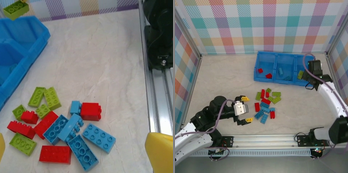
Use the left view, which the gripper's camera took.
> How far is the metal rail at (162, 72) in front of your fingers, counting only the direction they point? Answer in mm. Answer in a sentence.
Along the tool axis, the metal rail at (162, 72) sits beyond the tool tip by 283 millimeters.
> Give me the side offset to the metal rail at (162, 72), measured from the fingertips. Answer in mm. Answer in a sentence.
The arm's lateral step to align the jaws with the metal rail at (162, 72) is 236 millimeters right.
